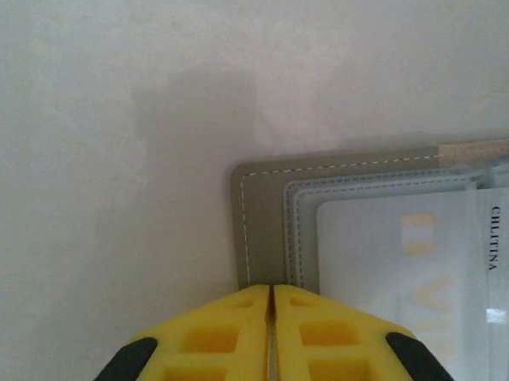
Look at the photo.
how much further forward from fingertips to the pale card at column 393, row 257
0.6 centimeters
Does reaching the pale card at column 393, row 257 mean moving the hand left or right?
right
